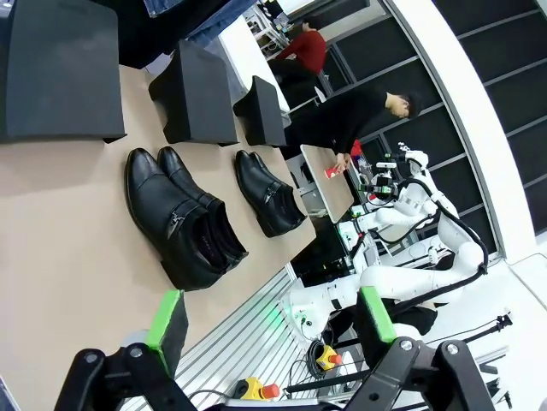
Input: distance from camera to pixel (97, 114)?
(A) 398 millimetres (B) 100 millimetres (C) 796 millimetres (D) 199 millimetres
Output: A
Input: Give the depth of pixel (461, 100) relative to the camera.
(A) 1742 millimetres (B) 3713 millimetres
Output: B
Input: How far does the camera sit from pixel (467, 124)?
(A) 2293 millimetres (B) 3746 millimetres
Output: B
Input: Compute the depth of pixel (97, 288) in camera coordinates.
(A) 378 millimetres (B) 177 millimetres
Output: A
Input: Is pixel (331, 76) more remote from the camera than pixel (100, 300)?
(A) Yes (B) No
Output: A
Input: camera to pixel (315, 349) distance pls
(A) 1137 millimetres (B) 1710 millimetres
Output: A
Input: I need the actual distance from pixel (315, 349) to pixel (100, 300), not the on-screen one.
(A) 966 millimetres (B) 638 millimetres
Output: A
